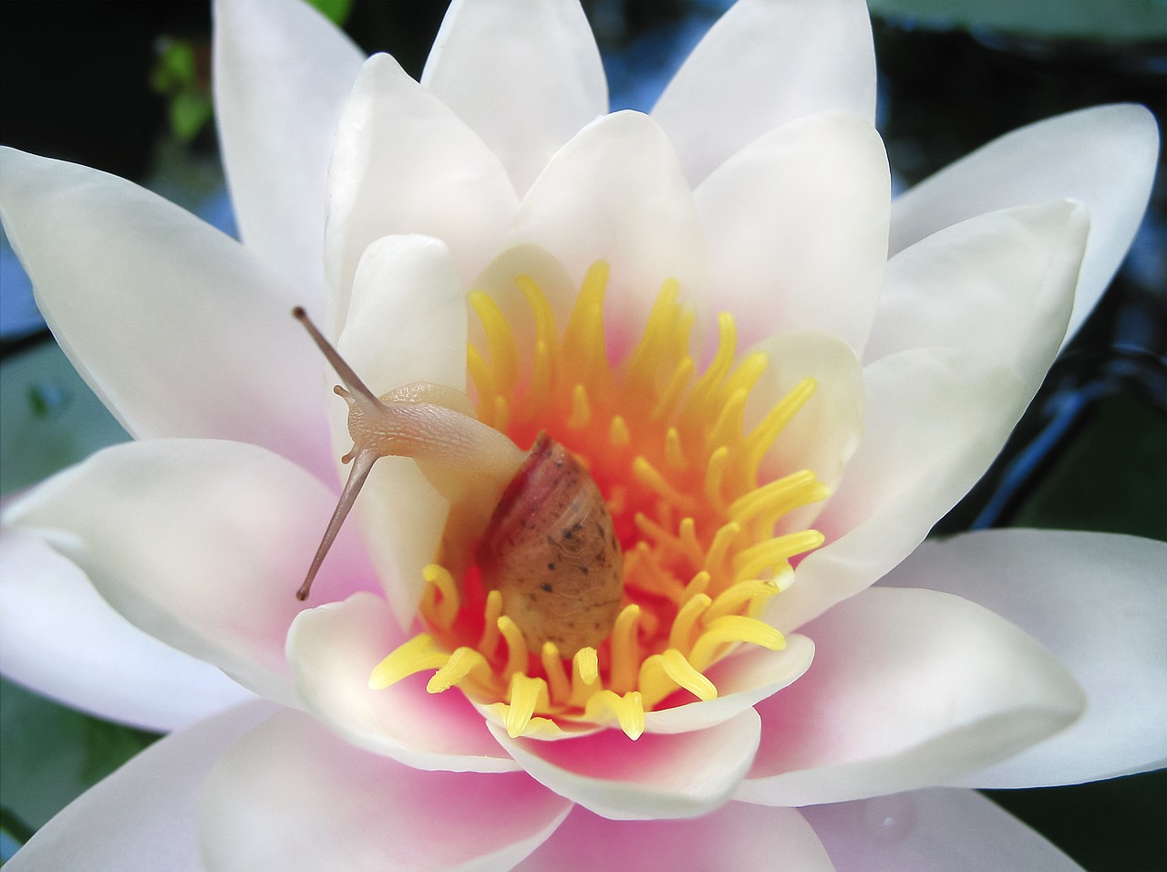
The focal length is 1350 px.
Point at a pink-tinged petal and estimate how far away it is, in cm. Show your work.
Location: (391, 358)
Edge pixels: (401, 625), (405, 236)
Size in the image = sqrt((405 - 401)^2 + (625 - 236)^2) = 389 px
Real size: about 2.7 cm
Distance from the camera = focal length * real size / size in the image = 1350 * 2.7 / 389 = 9.4 cm
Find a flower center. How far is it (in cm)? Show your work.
Location: (649, 503)
Edge pixels: (558, 734), (691, 311)
Size in the image = sqrt((691 - 558)^2 + (734 - 311)^2) = 443 px
Real size: about 3.4 cm
Distance from the camera = focal length * real size / size in the image = 1350 * 3.4 / 443 = 10.4 cm
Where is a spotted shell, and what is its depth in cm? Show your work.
Location: (554, 552)
Edge pixels: (541, 433), (569, 655)
Size in the image = sqrt((569 - 541)^2 + (655 - 433)^2) = 224 px
Real size: about 1.6 cm
Distance from the camera = focal length * real size / size in the image = 1350 * 1.6 / 224 = 9.6 cm
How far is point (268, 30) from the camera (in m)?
0.110
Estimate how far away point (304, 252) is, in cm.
11.0
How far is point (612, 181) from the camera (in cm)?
10.2
